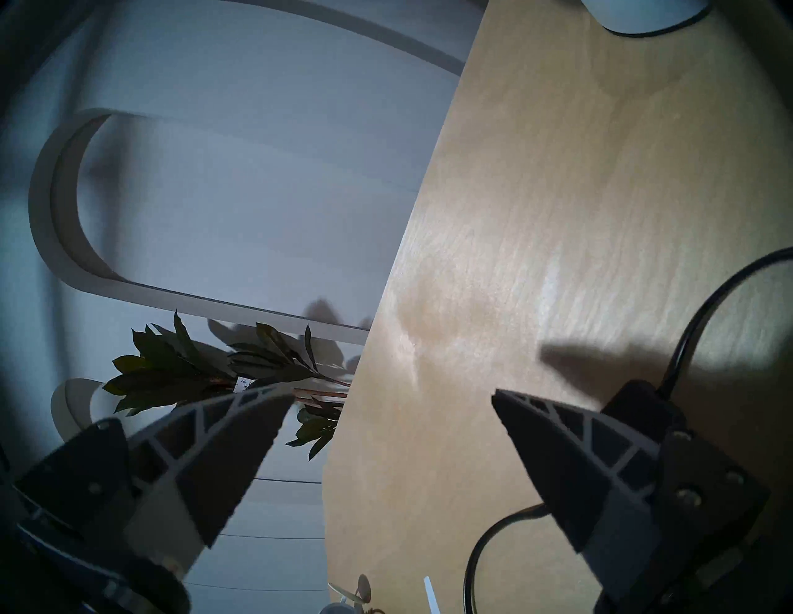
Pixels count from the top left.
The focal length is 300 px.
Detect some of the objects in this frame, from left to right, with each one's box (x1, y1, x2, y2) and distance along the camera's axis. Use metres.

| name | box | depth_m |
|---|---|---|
| green leafy plant | [104, 313, 236, 416] | 1.098 |
| green leafy plant | [229, 323, 349, 460] | 1.321 |

